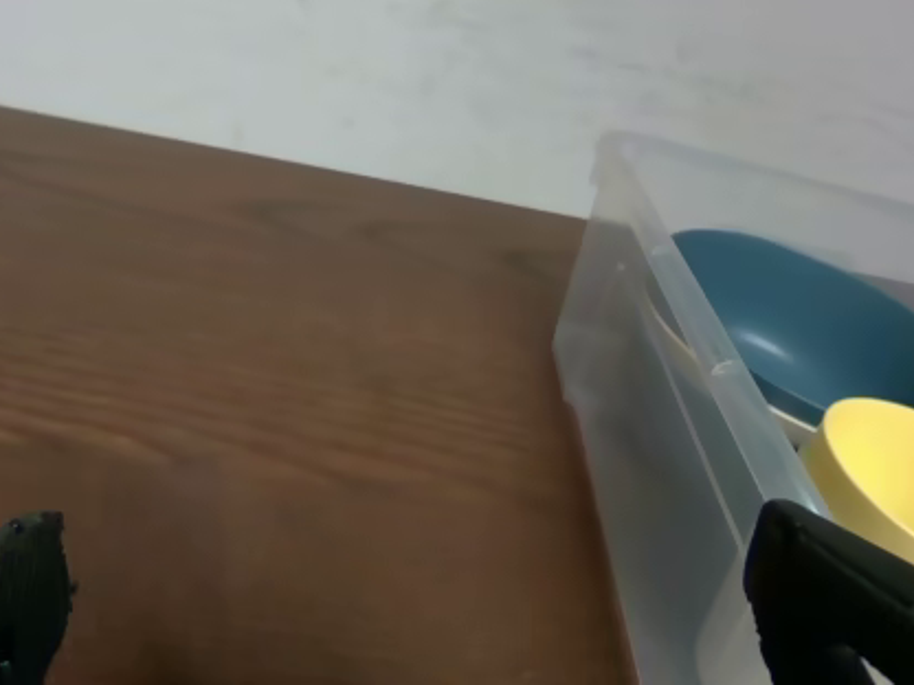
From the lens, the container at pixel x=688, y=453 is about 25.0 cm away.
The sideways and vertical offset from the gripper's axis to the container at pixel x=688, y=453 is 10.4 cm right and 8.9 cm down.
